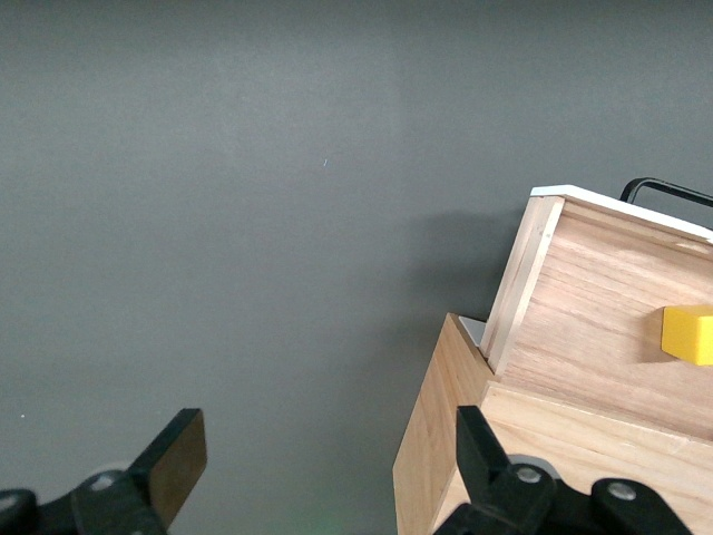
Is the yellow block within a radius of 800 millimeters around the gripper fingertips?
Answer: Yes
